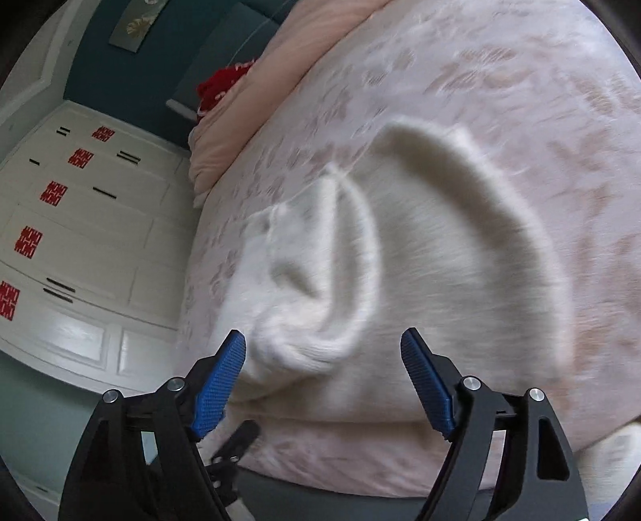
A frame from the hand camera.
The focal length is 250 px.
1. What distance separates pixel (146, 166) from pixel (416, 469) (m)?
2.264 m
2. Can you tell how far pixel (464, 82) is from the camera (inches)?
7.7 in
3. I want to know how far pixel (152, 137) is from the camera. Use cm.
169.9 cm
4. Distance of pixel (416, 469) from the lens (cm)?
11.9 cm
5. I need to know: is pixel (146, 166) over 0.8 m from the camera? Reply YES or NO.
YES
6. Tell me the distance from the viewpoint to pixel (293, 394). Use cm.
20.6 cm
